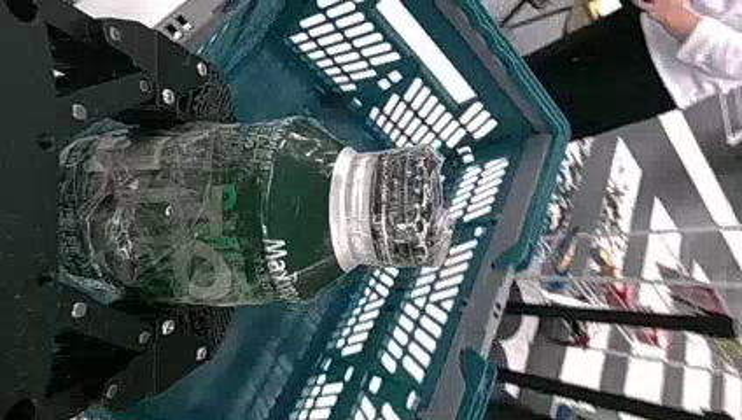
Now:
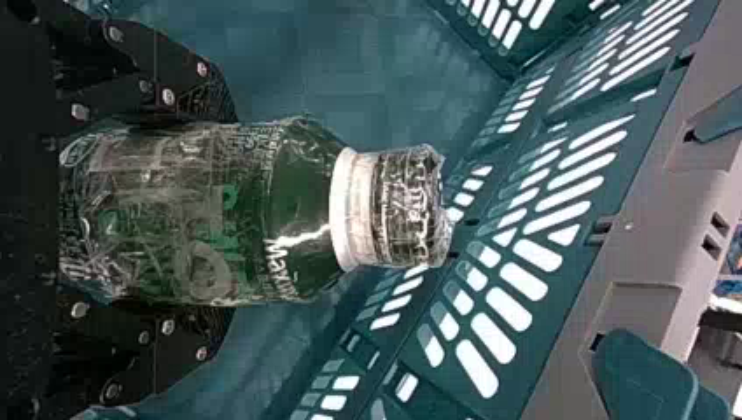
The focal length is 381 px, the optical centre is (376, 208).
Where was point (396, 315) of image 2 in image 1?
[359, 345]
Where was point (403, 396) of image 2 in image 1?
[373, 389]
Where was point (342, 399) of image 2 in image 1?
[333, 398]
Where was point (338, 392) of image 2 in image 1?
[328, 395]
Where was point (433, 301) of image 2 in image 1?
[384, 335]
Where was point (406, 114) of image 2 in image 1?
hidden
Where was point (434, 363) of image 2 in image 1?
[391, 372]
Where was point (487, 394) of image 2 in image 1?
[420, 379]
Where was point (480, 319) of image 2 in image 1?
[412, 346]
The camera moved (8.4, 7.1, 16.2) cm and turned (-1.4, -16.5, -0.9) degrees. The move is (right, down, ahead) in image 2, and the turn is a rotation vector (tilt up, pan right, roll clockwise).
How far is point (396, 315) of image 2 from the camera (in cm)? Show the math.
Match in image 1: (359, 345)
Lens distortion: small
Without the rotation = (359, 345) rotated by (1.4, 16.5, 0.9) degrees = (468, 339)
Disparity in x = 468 - 396 = 72 px
Pixels from centre = 468 - 376 = 92 px
Depth = (focal length * move right - pixels from centre * move ahead) / disparity = (381 * 8.4 - 92 * 16.2) / 72 = (3200.4 - 1490.4) / 72 = 1710 / 72 = 23.8 cm
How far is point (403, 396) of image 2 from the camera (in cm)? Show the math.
Match in image 1: (373, 389)
Lens distortion: small
Without the rotation = (373, 389) rotated by (1.4, 16.5, 0.9) degrees = (482, 385)
Disparity in x = 482 - 403 = 79 px
Pixels from centre = 482 - 376 = 106 px
Depth = (focal length * move right - pixels from centre * move ahead) / disparity = (381 * 8.4 - 106 * 16.2) / 79 = (3200.4 - 1717.2) / 79 = 1483.2 / 79 = 18.8 cm
